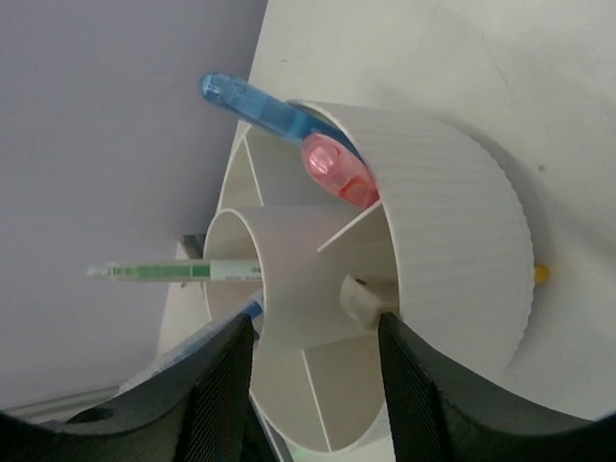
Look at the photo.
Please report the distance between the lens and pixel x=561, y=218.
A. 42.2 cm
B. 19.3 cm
B. 19.3 cm
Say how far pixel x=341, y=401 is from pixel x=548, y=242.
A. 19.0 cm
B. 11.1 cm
B. 11.1 cm
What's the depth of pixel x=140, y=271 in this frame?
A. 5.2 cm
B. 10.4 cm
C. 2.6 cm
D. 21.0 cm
D. 21.0 cm
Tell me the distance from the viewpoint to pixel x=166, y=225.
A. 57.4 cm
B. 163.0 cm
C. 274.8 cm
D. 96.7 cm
A. 57.4 cm
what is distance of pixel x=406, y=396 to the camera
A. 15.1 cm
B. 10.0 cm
B. 10.0 cm
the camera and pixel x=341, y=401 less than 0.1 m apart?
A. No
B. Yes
A. No
